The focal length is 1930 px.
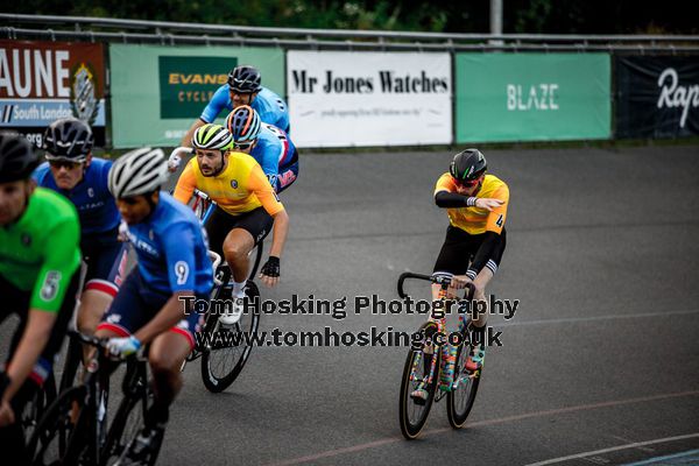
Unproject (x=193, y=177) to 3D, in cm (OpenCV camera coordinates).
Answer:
(-118, -42, 1468)

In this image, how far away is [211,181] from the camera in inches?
591

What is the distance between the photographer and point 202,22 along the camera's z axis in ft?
166

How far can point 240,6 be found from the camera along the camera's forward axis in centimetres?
5462

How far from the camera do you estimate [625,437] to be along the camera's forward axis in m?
14.5

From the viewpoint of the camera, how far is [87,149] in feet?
36.4

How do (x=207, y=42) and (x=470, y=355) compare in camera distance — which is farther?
(x=207, y=42)

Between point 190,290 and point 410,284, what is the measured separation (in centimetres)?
1307

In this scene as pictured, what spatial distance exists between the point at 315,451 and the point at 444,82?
2263 centimetres

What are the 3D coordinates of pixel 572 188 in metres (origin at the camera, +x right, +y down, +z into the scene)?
(3.98, -0.80, 34.41)

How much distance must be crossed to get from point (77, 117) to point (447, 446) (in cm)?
1485

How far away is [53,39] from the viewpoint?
27.4 m

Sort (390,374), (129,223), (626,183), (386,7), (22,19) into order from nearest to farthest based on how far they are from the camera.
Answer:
(129,223) → (390,374) → (22,19) → (626,183) → (386,7)

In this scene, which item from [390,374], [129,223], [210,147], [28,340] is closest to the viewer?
[28,340]

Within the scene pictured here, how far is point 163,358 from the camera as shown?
32.5ft

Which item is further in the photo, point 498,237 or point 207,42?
point 207,42

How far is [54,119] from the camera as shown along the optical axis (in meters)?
27.0

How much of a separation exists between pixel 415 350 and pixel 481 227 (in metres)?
2.19

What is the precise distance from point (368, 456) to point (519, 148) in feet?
84.8

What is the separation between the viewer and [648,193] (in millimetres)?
34719

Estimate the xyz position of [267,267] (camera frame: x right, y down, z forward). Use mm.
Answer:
(-581, 243, 13625)

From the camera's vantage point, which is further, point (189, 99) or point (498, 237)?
point (189, 99)

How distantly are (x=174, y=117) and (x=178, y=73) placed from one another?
0.72 metres
